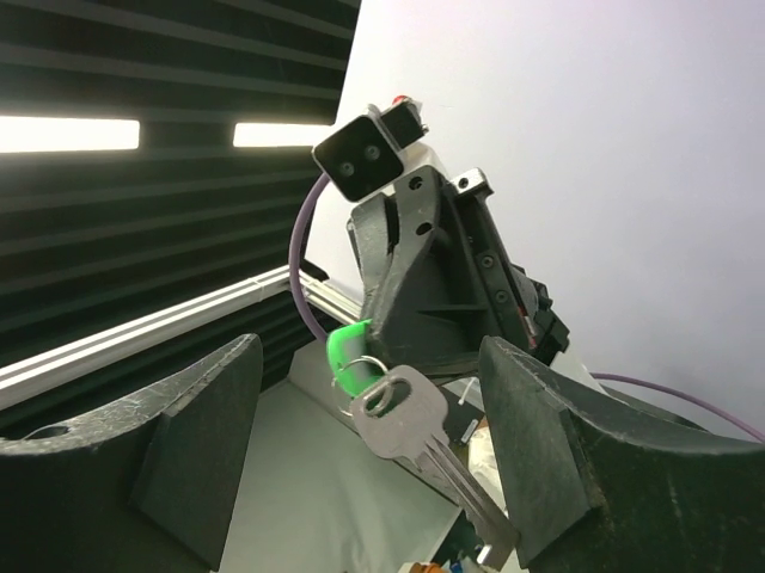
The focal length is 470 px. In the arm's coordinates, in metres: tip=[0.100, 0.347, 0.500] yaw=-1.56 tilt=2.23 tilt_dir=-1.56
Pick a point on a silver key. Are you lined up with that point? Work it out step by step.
Silver key: at (421, 420)
Spot straight below the gripper: (370, 344)
Gap right in the picture: about -0.013 m, ignoring height (the point only appears right of the landing spot because of the viewpoint)
Gap up in the picture: about -0.002 m
Picture right, in the arm's axes = (cos(yaw), sin(yaw)) = (cos(-1.56), sin(-1.56)) = (0.011, -1.000)
Picture up, in the arm's axes = (-sin(yaw), cos(yaw)) = (1.000, 0.011)
Move = gap right * picture right + gap up * picture up = -0.013 * (0.011, -1.000) + (-0.002) * (1.000, 0.011) = (-0.002, 0.013) m
Target = tip + move = (0.100, 0.347) + (-0.002, 0.013) = (0.098, 0.360) m
Distance to move = sqrt((-0.002)^2 + 0.013^2) = 0.013 m
Lined up (within 0.02 m)? 0.013 < 0.02, so yes
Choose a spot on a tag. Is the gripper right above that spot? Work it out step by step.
Tag: at (347, 355)
Spot straight below the gripper: (370, 344)
Gap right in the picture: about -0.010 m
Gap up in the picture: about -0.004 m
Picture right, in the arm's axes = (cos(yaw), sin(yaw)) = (cos(-1.56), sin(-1.56)) = (0.011, -1.000)
Picture up, in the arm's axes = (-sin(yaw), cos(yaw)) = (1.000, 0.011)
Move = gap right * picture right + gap up * picture up = -0.010 * (0.011, -1.000) + (-0.004) * (1.000, 0.011) = (-0.004, 0.010) m
Target = tip + move = (0.100, 0.347) + (-0.004, 0.010) = (0.096, 0.357) m
Distance to move = sqrt((-0.004)^2 + 0.010^2) = 0.011 m
Lined up (within 0.02 m)? 0.011 < 0.02, so yes
